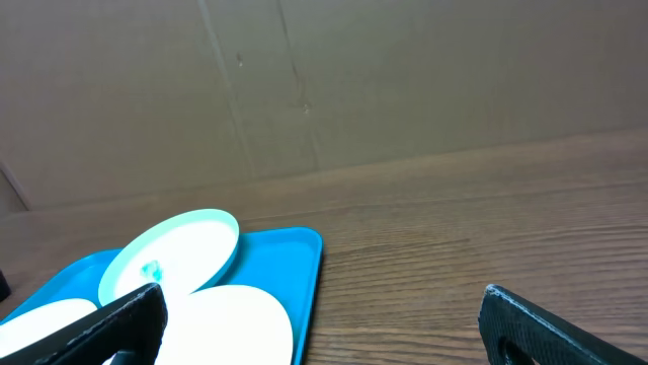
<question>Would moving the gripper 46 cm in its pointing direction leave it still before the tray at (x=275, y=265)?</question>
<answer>No</answer>
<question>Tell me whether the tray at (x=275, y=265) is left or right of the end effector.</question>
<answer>Left</answer>
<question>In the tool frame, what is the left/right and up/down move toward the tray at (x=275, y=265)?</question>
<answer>Left: 5.9 cm, down: 19.7 cm</answer>
